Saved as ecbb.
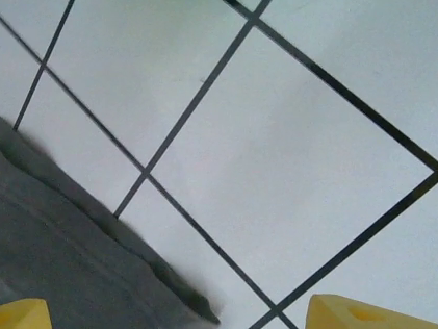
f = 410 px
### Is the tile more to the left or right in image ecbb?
right

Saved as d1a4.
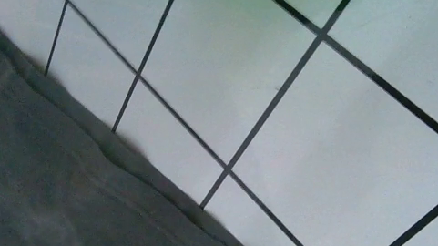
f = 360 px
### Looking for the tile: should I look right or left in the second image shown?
right

